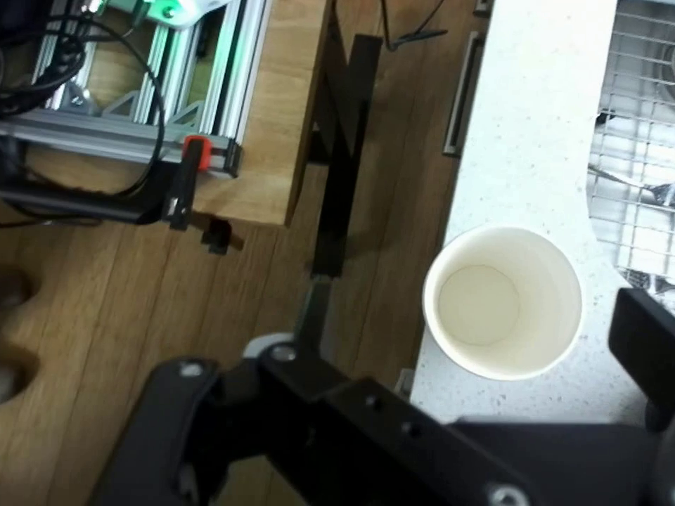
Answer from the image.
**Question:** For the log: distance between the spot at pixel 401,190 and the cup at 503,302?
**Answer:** 99.2 centimetres

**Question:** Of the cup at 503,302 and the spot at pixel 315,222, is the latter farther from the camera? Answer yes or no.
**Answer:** Yes

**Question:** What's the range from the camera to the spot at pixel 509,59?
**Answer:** 42.0 centimetres

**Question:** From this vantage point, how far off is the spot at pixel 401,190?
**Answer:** 136.2 centimetres

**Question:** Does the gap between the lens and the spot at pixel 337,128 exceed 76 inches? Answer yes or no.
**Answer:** No

